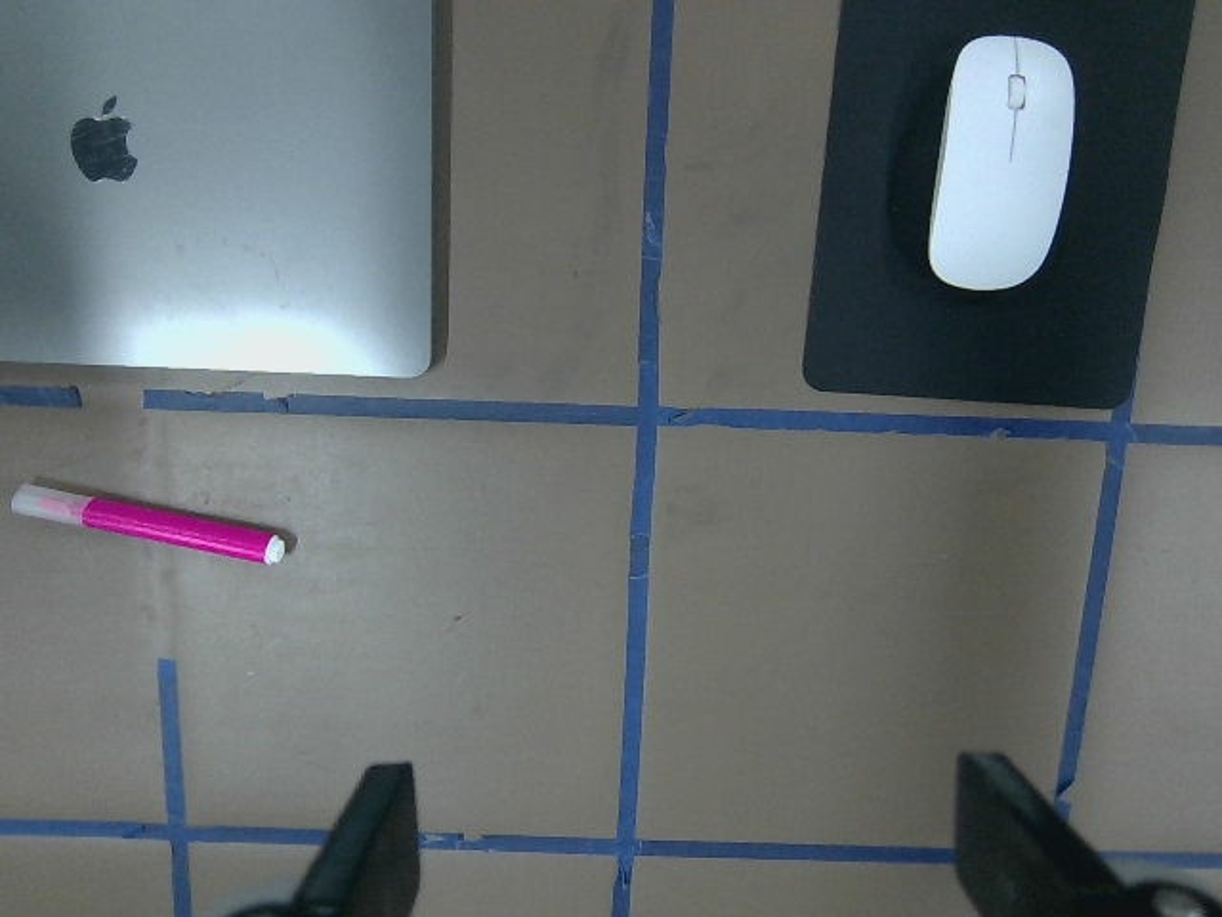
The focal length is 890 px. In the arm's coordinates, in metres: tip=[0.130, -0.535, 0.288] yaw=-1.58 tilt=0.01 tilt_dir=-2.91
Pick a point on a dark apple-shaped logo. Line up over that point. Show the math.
Dark apple-shaped logo: pixel (100, 138)
Where the gripper would land: (638, 501)
Offset right in the picture ≈ -0.247 m
Offset up in the picture ≈ 0.181 m
Picture right, in the arm's axes = (cos(yaw), sin(yaw)) = (cos(-1.58), sin(-1.58)) = (-0.009, -1.000)
Picture up, in the arm's axes = (-sin(yaw), cos(yaw)) = (1.000, -0.009)
Move = offset right × picture right + offset up × picture up = -0.247 × (-0.009, -1.000) + 0.181 × (1.000, -0.009) = (0.183, 0.245) m
Goal = tip + move = (0.130, -0.535) + (0.183, 0.245) = (0.313, -0.290) m
Length of the move = √(0.183² + 0.245²) = 0.306 m
Lined up before the move (within 0.02 m)? 0.306 ≥ 0.02, so no
